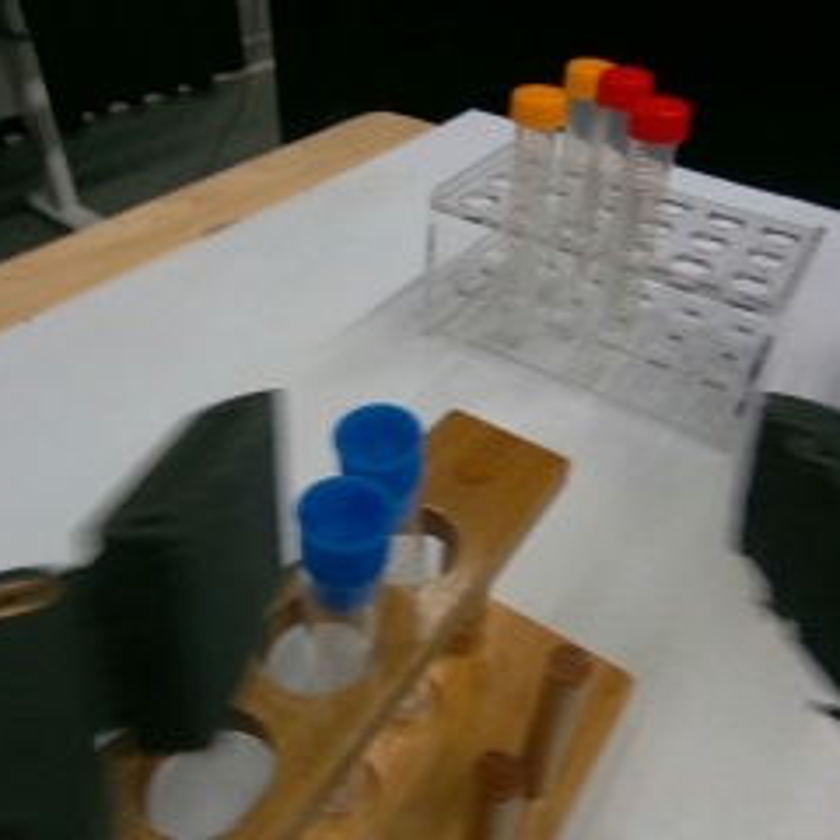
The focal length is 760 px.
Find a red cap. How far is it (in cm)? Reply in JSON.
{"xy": [659, 124], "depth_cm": 27.0}
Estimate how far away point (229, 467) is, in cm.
7.6
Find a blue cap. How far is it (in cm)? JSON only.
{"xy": [348, 509], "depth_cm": 12.5}
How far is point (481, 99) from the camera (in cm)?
126.5
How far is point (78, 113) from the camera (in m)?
2.13
